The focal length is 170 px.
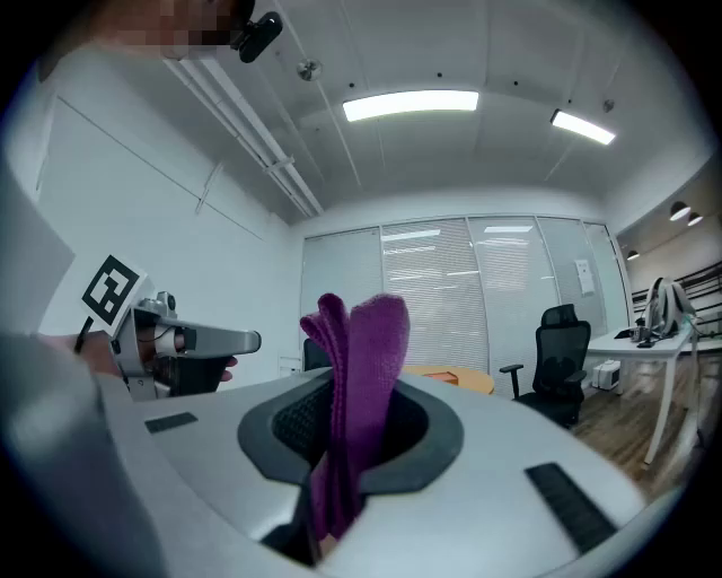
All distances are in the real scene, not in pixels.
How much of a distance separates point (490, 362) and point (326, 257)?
239.7 cm

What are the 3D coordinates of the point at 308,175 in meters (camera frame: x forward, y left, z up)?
(2.577, 0.881, 1.872)

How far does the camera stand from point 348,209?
2.408 meters

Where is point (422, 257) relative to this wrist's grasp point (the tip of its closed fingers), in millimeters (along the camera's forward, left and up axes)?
(1883, -768, 376)

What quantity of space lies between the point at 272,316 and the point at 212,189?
5.379 ft

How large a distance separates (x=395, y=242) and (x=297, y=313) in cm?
159.9

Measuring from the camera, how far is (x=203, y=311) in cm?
120.7

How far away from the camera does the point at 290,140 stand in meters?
1.971

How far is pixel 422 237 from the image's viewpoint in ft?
6.719

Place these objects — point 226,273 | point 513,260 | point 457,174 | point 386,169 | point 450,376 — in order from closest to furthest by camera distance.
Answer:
point 450,376, point 226,273, point 513,260, point 457,174, point 386,169

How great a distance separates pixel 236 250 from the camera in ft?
5.316

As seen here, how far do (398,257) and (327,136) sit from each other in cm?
212.3

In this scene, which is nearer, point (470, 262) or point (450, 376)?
point (450, 376)

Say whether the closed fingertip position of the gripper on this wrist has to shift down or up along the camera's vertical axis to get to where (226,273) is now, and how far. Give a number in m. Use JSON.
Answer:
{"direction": "up", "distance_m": 0.162}

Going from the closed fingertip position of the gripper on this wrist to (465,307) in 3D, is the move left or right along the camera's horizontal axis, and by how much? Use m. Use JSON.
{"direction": "right", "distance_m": 1.190}

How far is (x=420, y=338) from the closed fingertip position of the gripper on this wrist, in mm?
1892

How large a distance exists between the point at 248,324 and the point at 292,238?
1455 millimetres

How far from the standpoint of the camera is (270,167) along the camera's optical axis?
160.4 centimetres

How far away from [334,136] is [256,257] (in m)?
2.095

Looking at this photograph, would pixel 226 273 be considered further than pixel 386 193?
No

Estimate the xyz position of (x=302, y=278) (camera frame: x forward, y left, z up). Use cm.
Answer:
(234.2, 80.6, 8.8)

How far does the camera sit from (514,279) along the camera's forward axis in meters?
1.622

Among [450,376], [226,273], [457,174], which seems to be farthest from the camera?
[457,174]

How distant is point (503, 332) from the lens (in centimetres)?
153.5

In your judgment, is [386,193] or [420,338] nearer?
[420,338]

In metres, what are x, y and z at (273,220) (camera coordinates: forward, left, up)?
(2.229, 1.246, 0.922)

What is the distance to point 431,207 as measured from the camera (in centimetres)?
209.8
